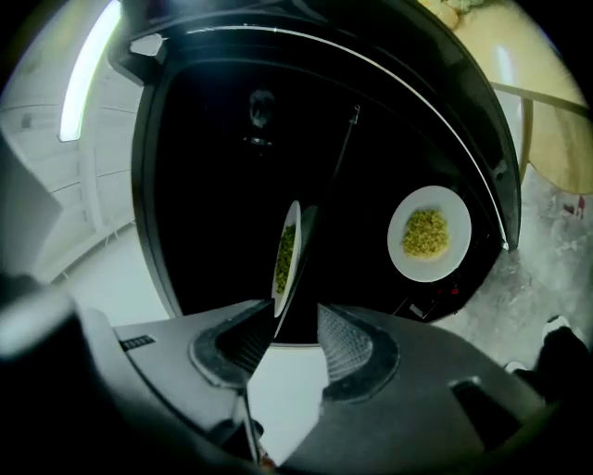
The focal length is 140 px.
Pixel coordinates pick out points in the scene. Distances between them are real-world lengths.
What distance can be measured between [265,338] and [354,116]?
0.610 ft

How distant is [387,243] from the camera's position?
0.246 m

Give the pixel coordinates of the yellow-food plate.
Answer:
(429,234)

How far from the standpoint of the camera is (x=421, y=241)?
0.179m

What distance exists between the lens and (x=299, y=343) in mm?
200

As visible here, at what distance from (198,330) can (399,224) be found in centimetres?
30.5

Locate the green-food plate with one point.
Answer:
(286,255)

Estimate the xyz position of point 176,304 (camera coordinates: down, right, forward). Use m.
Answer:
(0.097, -0.161, 0.143)

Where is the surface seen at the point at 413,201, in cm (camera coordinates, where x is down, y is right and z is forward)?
(-5.6, 20.9, 20.1)

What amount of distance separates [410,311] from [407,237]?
0.264 metres

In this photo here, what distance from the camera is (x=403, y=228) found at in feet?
0.713

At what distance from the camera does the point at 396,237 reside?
0.230m

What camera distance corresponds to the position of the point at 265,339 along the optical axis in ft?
0.310

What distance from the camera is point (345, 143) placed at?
0.316ft

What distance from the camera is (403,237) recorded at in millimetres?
215
